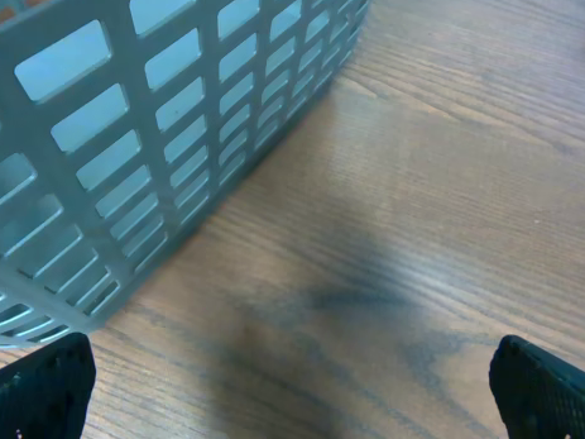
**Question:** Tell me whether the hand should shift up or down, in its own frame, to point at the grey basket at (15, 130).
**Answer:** Up.

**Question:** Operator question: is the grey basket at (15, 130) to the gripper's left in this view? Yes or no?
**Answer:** Yes.

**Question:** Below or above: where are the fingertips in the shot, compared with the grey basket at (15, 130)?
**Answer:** Below.

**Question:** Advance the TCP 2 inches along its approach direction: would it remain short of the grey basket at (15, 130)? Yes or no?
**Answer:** No.

